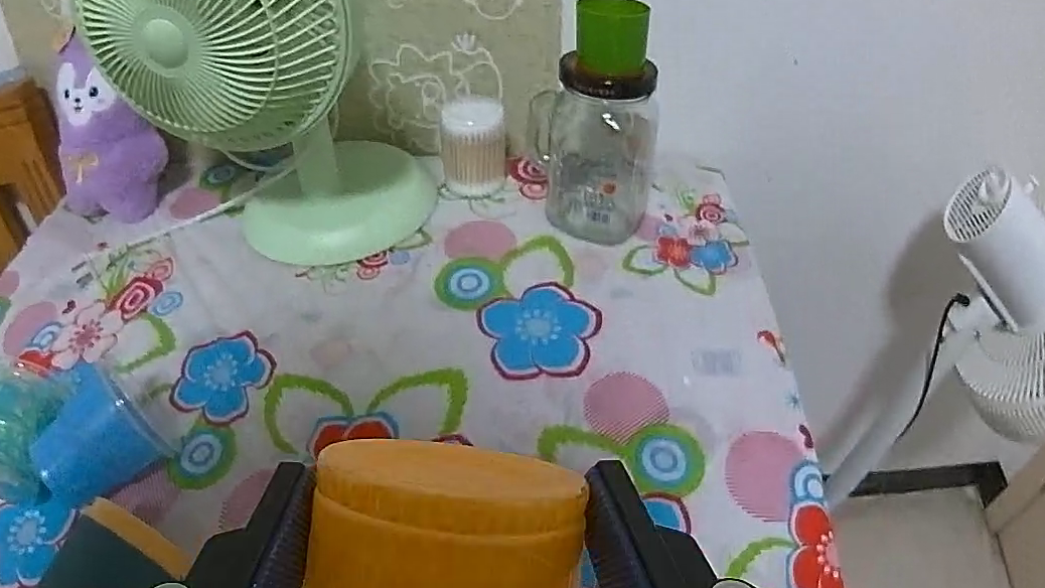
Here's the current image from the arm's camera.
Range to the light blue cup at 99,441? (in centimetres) 31.4 cm.
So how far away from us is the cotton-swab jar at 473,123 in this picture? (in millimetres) Around 499 mm.
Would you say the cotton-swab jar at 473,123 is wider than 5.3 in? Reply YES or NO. NO
